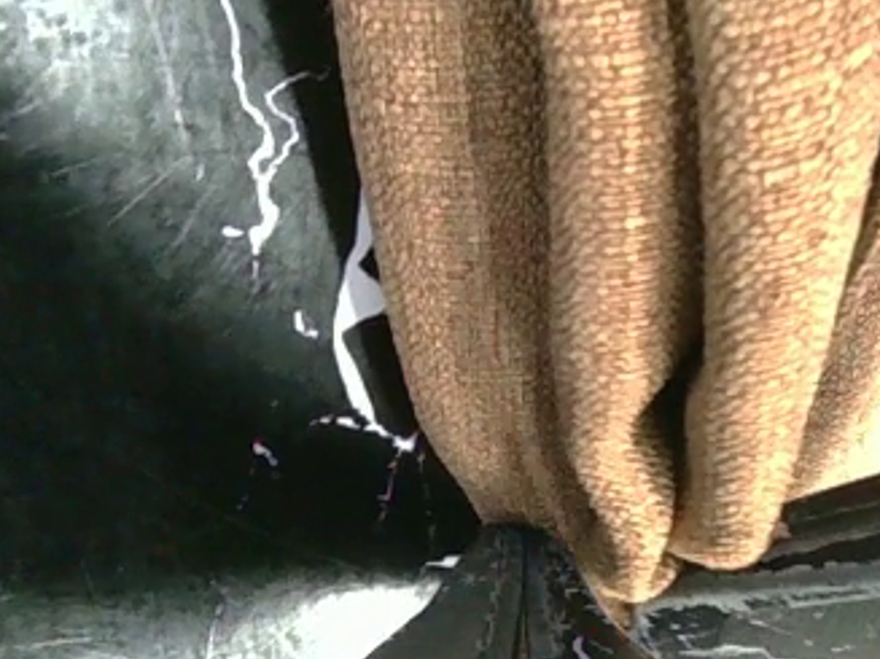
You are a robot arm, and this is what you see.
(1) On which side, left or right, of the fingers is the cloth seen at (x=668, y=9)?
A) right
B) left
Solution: A)
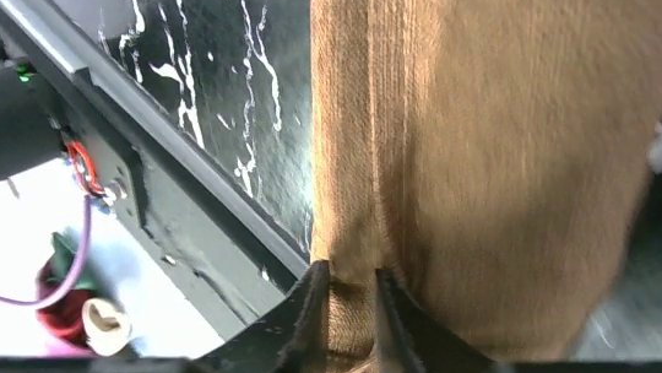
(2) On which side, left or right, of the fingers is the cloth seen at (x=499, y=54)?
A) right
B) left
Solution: A)
